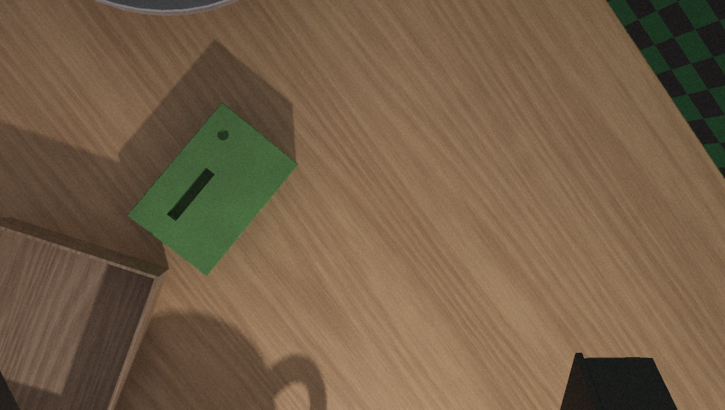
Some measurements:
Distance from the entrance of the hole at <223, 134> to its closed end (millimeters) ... 3 millimetres
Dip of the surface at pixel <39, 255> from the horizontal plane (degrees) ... 0°
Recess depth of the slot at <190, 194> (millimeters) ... 13 millimetres
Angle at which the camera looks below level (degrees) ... 81°
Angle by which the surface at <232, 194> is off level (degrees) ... 0°
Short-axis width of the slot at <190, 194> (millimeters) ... 7 millimetres
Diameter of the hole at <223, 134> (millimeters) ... 7 millimetres
